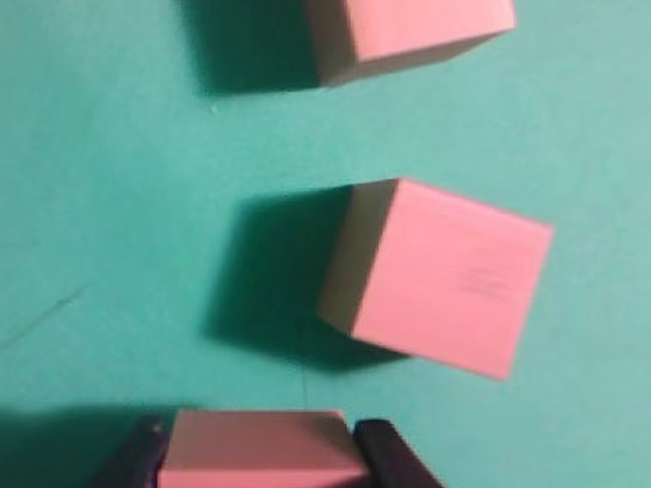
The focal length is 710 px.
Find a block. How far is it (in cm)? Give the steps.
Location: (433, 270)
Edge pixels: (337, 245), (530, 305)
Span in pixels = sqrt((530 - 337)^2 + (305 - 245)^2) = 202 px
Physical span: about 3.9 cm
Depth = focal length * physical span / span in pixels = 710 * 3.9 / 202 = 13.7 cm
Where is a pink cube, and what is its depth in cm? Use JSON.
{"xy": [395, 0], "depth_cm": 12.2}
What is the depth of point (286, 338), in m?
0.153
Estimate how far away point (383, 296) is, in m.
0.126
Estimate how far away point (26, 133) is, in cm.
14.3
